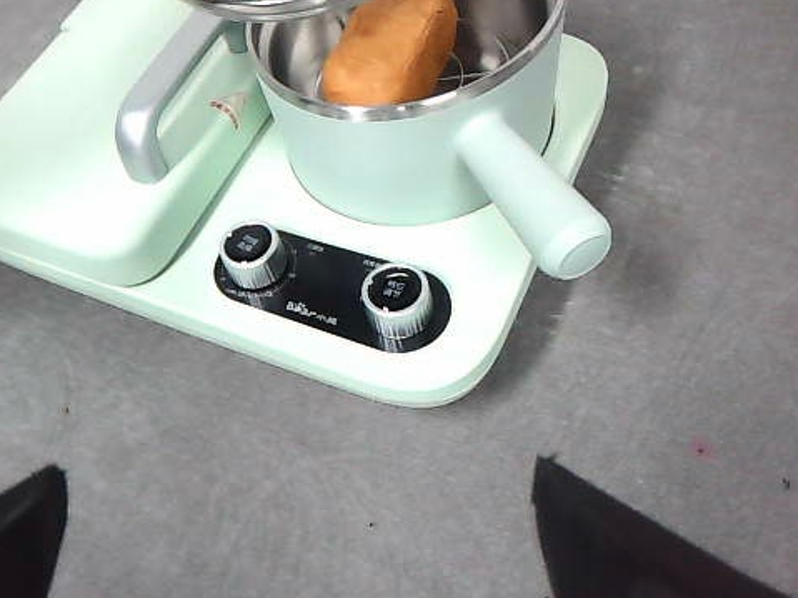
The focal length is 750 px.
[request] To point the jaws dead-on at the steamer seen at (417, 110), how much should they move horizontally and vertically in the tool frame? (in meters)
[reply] Right 0.053 m / up 0.033 m.
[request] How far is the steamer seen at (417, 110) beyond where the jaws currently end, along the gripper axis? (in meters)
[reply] ~0.241 m.
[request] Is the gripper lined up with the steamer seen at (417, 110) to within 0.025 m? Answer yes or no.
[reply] No.
